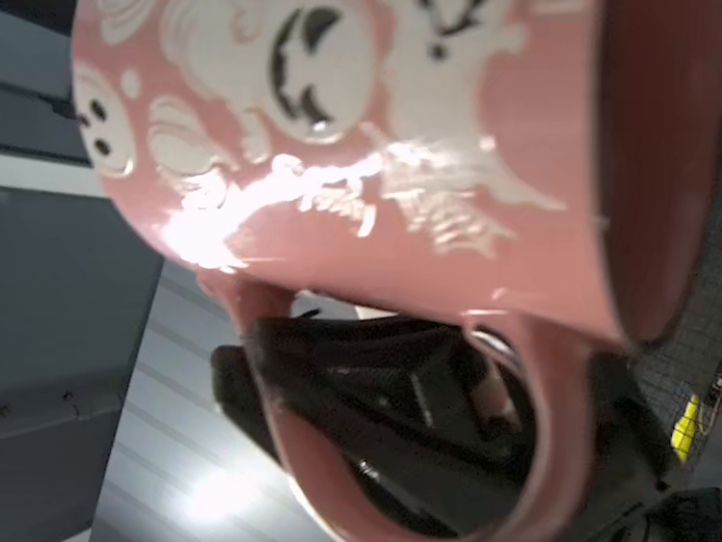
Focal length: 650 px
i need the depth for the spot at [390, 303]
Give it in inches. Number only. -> 4.8
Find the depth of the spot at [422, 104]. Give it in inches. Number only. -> 3.5
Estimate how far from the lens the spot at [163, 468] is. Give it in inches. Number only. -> 35.8
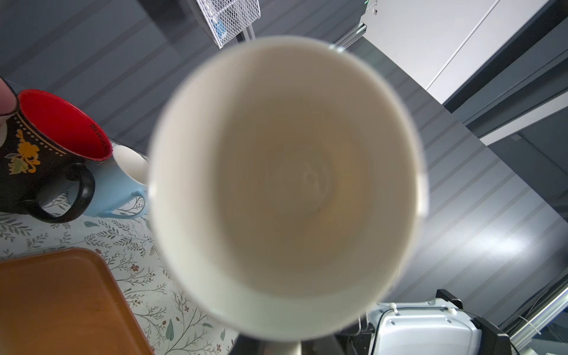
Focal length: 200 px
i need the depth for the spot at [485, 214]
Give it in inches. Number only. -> 24.9
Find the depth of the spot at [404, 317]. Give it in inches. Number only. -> 11.0
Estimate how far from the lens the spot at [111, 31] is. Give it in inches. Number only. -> 15.2
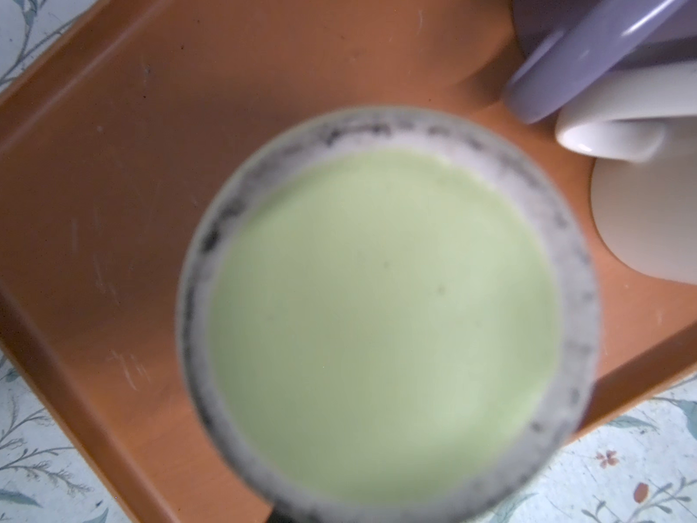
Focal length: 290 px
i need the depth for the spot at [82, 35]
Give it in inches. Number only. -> 5.0
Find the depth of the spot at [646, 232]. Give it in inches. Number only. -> 4.6
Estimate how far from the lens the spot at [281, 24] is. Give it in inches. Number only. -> 5.2
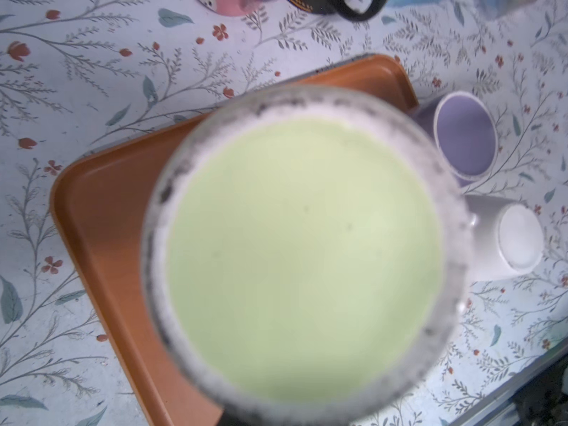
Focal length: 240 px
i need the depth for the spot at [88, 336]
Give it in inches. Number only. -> 7.7
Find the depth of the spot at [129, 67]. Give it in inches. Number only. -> 8.7
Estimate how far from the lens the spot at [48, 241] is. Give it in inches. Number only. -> 7.6
